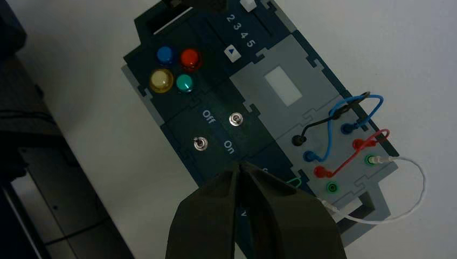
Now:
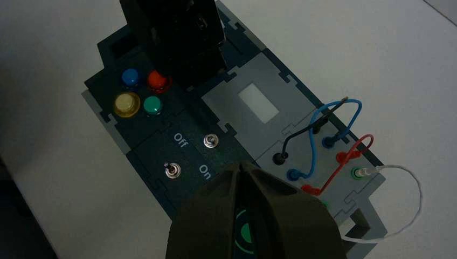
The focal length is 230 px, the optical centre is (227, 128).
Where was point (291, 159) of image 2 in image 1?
[309, 142]
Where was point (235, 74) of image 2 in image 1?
[263, 56]
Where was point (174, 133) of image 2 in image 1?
[203, 110]
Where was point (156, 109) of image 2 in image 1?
[187, 87]
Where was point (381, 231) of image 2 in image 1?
[385, 213]
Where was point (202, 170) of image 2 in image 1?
[226, 145]
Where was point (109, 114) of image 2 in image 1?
[145, 89]
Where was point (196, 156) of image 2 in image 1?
[222, 133]
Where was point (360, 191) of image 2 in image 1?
[371, 177]
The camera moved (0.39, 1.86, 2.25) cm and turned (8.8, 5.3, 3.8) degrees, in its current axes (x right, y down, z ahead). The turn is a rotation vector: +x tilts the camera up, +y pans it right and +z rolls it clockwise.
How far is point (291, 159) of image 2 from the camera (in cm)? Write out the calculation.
Same point in image 1: (309, 142)
Lens distortion: small
Corrected for the turn = (309, 142) rotated by (-8.8, -5.3, -3.8) degrees = (289, 172)
Parallax in y = 172 - 159 = 13 px
Pixels from centre = 172 - 128 = 44 px
Depth = (focal length × move down - pixels from centre × move ahead) / parallax = (230 × 1.86 - 44 × 2.25) / 13 = (427.8 - 99) / 13 = 328.8 / 13 = 25.3 cm
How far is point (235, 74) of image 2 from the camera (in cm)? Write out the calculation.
Same point in image 1: (263, 56)
Lens distortion: small
Corrected for the turn = (263, 56) rotated by (-8.8, -5.3, -3.8) degrees = (237, 92)
Parallax in y = 92 - 74 = 18 px
Pixels from centre = 92 - 128 = -36 px
Depth = (focal length × move down - pixels from centre × move ahead) / parallax = (230 × 1.86 - (-36) × 2.25) / 18 = (427.8 - (-81)) / 18 = 508.8 / 18 = 28.3 cm
